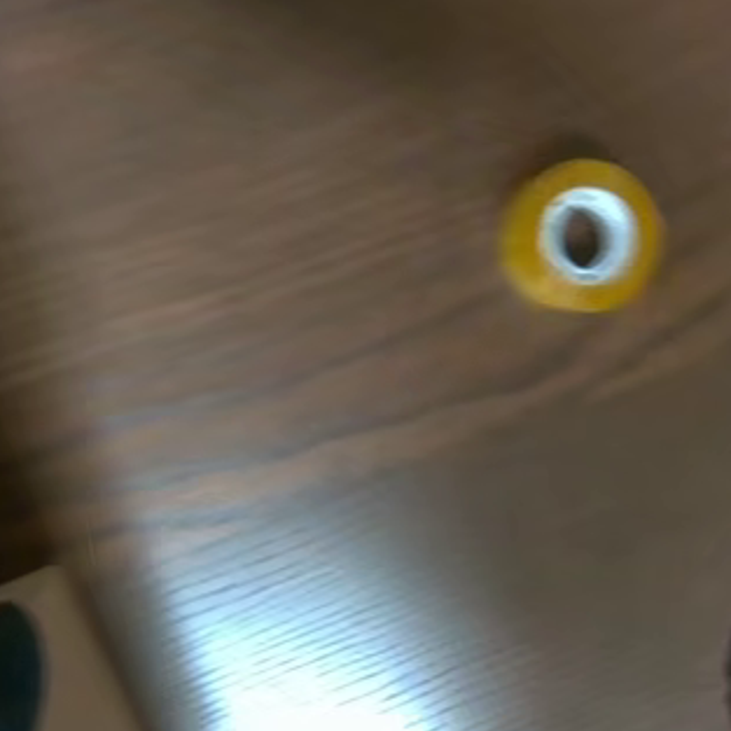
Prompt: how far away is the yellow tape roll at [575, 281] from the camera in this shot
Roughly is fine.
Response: Seen from the camera, the yellow tape roll at [575, 281] lies at a depth of 0.28 m.

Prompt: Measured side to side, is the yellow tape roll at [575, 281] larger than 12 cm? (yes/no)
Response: no

